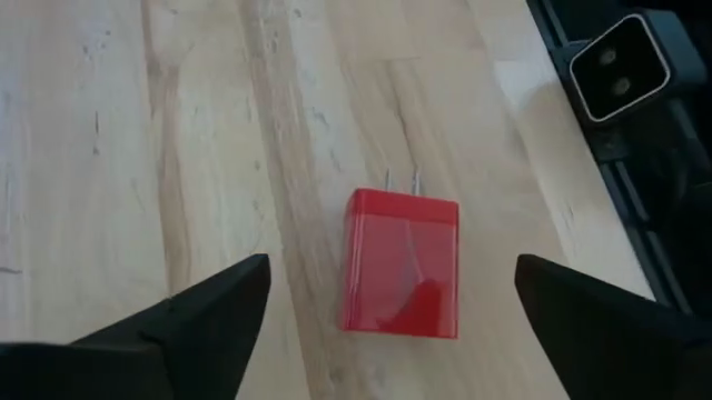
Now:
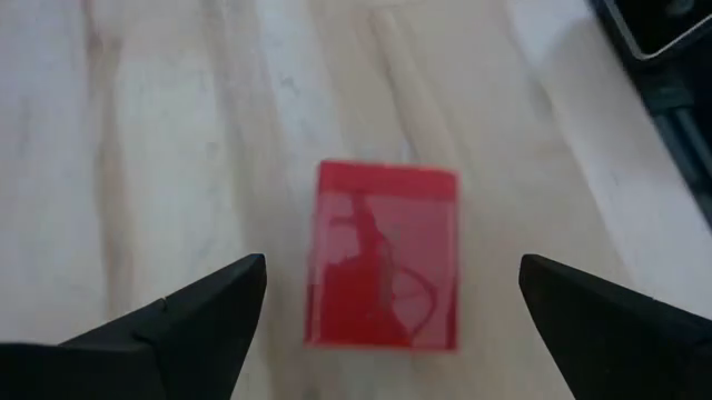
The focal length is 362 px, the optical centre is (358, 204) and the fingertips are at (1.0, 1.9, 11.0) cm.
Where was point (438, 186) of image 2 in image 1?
[446, 212]
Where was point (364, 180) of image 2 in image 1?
[390, 205]
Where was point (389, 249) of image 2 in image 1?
[410, 259]
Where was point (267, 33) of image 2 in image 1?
[303, 73]
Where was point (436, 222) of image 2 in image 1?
[444, 241]
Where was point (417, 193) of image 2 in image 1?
[431, 217]
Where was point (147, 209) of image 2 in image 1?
[202, 216]
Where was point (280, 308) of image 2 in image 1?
[314, 303]
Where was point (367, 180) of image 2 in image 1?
[393, 205]
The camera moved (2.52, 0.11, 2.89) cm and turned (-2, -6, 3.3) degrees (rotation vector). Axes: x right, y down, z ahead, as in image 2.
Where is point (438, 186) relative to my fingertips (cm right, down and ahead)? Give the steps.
Same point in image 1: (446, 212)
Lens distortion: small
Without the rotation = (446, 212) rotated by (2, 6, -3.3) degrees = (487, 193)
Shift in x = 487 − 438 = 49 px
Pixels from centre = 487 − 358 = 129 px
Depth = (focal length × move right − pixels from centre × move ahead) ÷ shift = (362 × 2.52 − 129 × 2.89) ÷ 49 = (912.24 − 372.81) ÷ 49 = 539.43 ÷ 49 = 11.0 cm
Right of the camera = (x − centre x) × depth ÷ focal length = (438 − 358) × 11.0 ÷ 362 = 2.4 cm
Down from the camera = (y − centre y) × depth ÷ focal length = (186 − 204) × 11.0 ÷ 362 = -0.5 cm
Offset = (right, down, depth) − fingertips = (2.4, -0.5, 11.0) − (1.0, 1.9, 11.0) = (1.4, -2.4, 0.0) cm
Between the fingers? no
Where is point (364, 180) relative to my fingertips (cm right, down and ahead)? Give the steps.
Same point in image 1: (390, 205)
Lens distortion: small
Without the rotation = (390, 205) rotated by (2, 6, -3.3) degrees = (428, 189)
Shift in x = 428 − 364 = 64 px
Pixels from centre = 428 − 358 = 70 px
Depth = (focal length × move right − pixels from centre × move ahead) ÷ shift = (362 × 2.52 − 70 × 2.89) ÷ 64 = (912.24 − 202.3) ÷ 64 = 709.94 ÷ 64 = 11.1 cm
Right of the camera = (x − centre x) × depth ÷ focal length = (364 − 358) × 11.1 ÷ 362 = 0.2 cm
Down from the camera = (y − centre y) × depth ÷ focal length = (180 − 204) × 11.1 ÷ 362 = -0.7 cm
Offset = (right, down, depth) − fingertips = (0.2, -0.7, 11.1) − (1.0, 1.9, 11.0) = (-0.8, -2.6, 0.1) cm
Between the fingers? no
